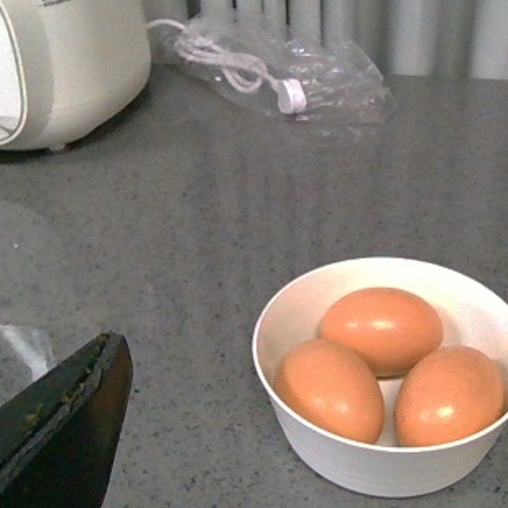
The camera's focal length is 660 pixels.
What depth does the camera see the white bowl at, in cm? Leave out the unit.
24

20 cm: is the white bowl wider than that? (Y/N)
N

